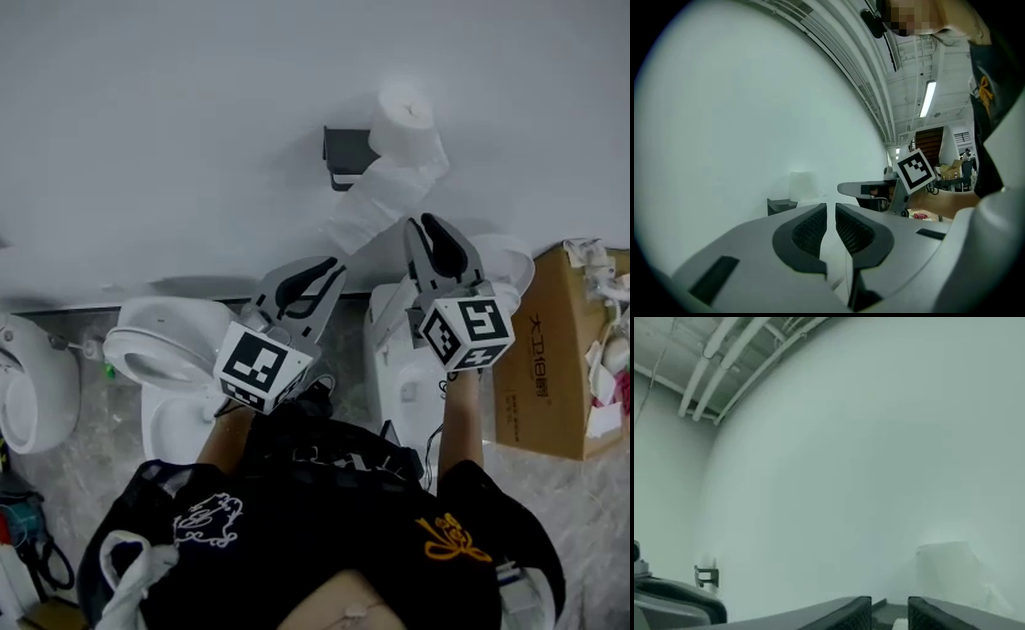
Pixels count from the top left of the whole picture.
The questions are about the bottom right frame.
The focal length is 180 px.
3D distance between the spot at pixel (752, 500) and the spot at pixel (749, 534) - 0.148 meters.
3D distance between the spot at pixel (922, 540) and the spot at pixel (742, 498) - 0.829 meters.
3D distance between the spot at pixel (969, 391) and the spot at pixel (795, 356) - 1.209 meters.
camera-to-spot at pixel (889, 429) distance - 0.417 meters.
